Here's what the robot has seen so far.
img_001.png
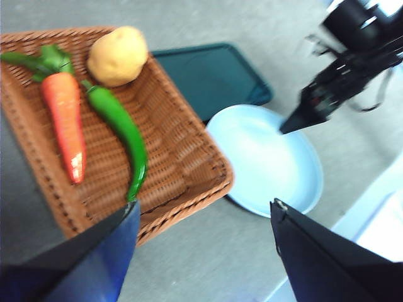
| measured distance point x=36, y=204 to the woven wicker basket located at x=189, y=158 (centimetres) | 18 |
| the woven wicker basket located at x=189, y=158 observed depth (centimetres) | 38 |
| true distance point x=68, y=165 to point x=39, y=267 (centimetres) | 28 |
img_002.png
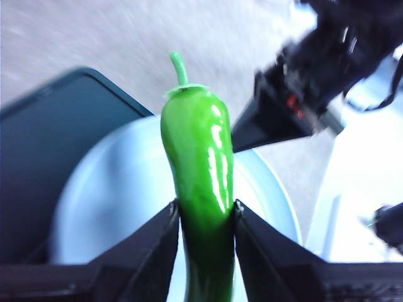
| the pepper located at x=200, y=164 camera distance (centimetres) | 11 |
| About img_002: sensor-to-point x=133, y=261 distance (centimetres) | 7 |
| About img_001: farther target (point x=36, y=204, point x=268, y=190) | point x=268, y=190 |
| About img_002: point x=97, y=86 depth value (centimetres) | 40 |
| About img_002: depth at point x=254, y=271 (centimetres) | 5 |
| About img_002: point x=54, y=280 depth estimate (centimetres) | 5 |
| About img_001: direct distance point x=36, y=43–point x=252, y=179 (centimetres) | 34 |
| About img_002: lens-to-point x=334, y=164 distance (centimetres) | 50 |
